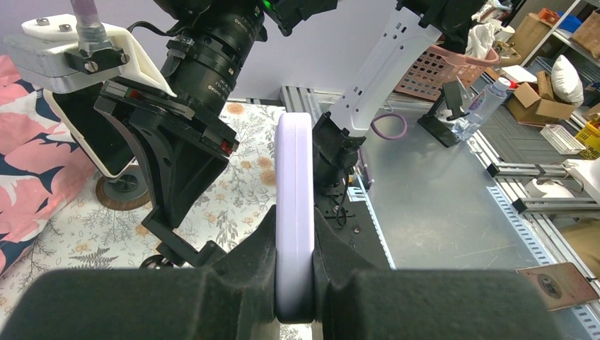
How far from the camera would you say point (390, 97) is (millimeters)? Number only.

920

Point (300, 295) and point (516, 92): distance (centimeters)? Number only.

356.4

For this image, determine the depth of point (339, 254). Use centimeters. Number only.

8.8

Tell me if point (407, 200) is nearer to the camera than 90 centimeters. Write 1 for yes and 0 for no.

1

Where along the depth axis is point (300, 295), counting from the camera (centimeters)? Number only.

8.9

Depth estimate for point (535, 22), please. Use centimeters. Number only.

336.4

